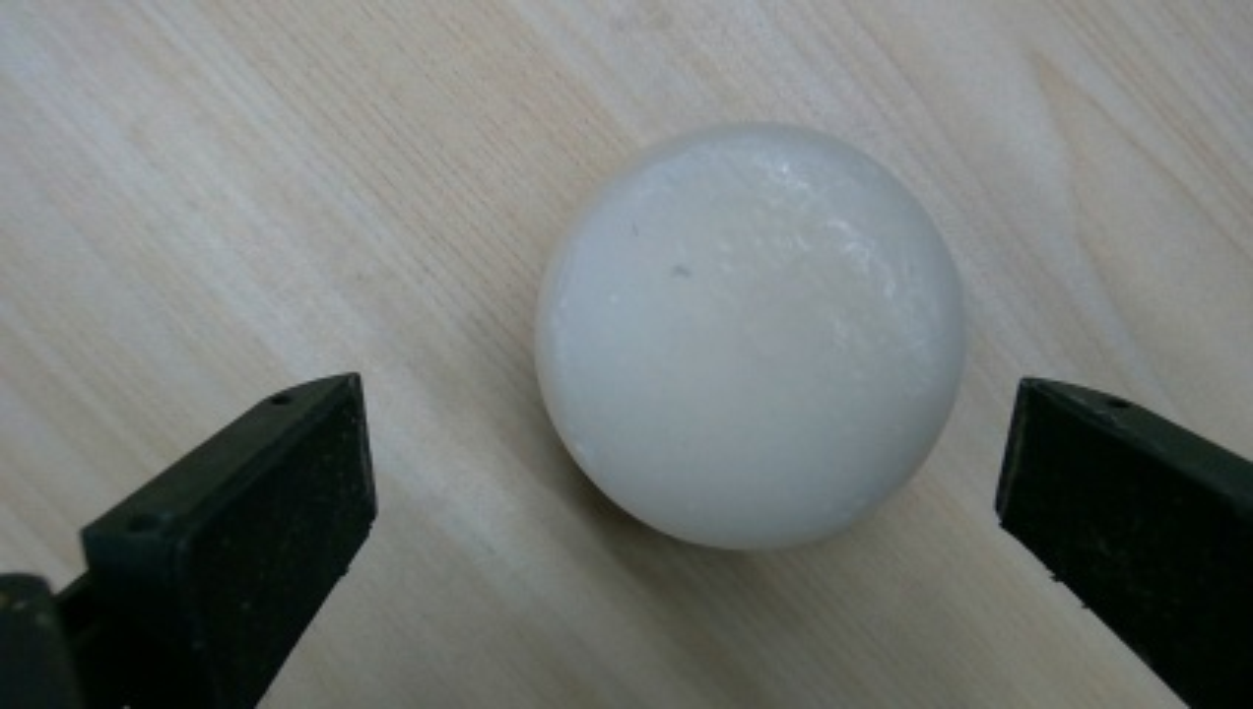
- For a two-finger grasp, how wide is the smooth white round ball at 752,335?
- 6.4 centimeters.
